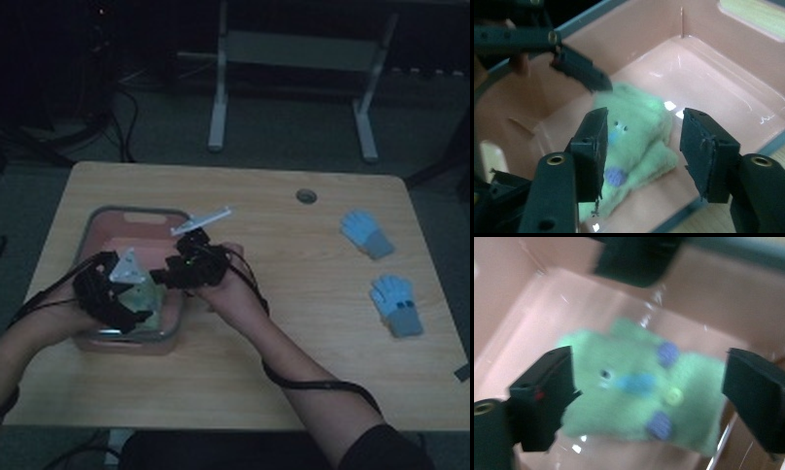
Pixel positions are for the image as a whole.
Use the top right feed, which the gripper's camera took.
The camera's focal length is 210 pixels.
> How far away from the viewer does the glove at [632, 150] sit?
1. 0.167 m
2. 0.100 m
1
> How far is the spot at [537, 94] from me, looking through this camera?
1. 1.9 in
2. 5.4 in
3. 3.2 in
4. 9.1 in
4
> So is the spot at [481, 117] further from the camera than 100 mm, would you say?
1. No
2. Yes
2
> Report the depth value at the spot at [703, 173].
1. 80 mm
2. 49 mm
1
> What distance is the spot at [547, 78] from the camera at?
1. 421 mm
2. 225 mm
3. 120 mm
2
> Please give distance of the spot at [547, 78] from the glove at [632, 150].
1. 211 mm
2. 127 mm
2
